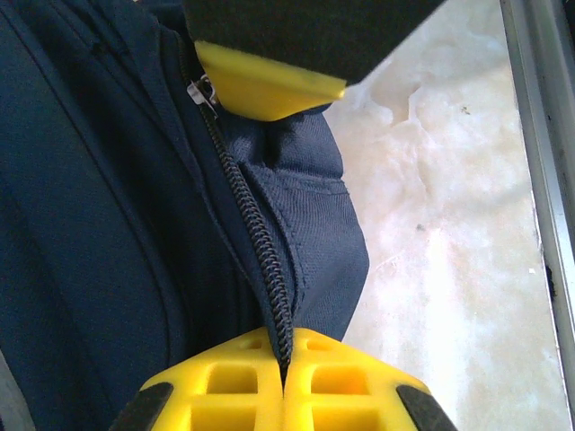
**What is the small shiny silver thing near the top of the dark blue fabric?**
It is the metal slider of a zipper.

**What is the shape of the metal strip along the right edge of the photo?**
It is long, narrow and straight.

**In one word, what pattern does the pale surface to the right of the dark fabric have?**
Marbled

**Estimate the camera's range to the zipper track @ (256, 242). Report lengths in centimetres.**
8.3

